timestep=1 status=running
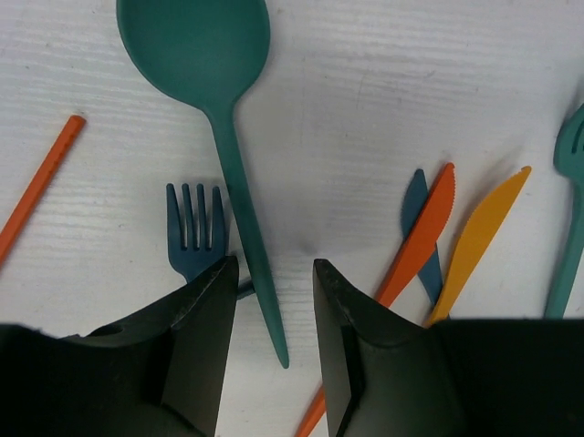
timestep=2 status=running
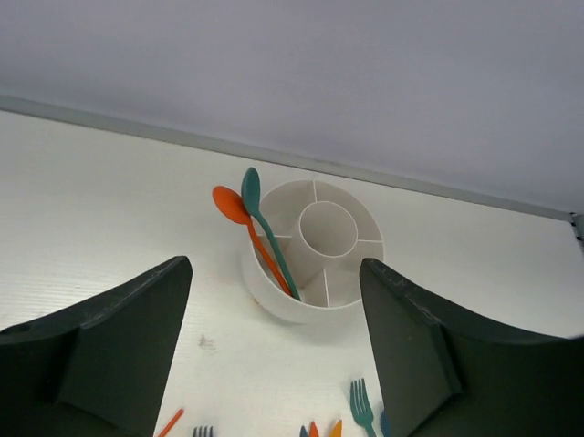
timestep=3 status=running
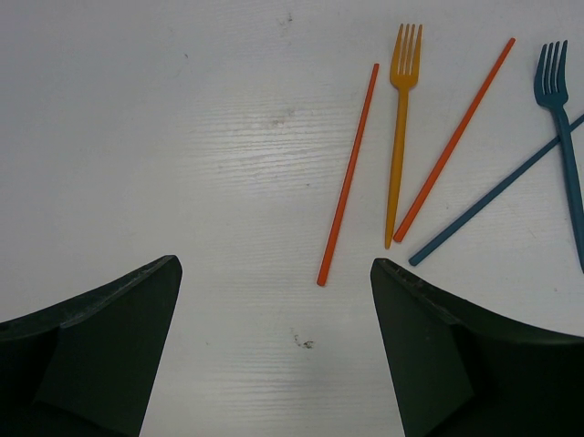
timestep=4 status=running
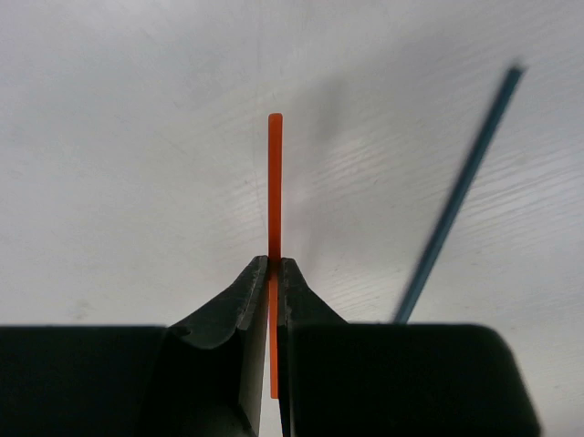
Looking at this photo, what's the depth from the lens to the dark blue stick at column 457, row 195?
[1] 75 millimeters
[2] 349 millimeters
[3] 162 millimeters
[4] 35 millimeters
[3]
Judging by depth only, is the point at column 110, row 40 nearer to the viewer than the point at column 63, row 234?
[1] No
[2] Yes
[2]
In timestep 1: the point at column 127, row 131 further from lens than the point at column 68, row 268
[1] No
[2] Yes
[1]
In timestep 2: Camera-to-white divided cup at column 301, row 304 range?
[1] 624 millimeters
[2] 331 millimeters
[2]
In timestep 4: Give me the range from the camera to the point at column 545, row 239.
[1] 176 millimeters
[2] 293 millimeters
[1]
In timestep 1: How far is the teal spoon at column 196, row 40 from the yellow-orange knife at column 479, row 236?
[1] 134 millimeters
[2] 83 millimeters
[1]
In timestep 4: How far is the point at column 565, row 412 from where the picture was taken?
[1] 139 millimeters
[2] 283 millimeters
[2]
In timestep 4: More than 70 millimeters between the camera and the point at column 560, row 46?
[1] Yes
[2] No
[1]
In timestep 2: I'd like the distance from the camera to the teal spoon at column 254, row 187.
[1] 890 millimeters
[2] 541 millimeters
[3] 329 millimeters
[3]
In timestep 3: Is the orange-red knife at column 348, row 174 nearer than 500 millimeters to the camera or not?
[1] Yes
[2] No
[1]
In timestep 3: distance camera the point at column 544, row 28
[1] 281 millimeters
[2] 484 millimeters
[1]
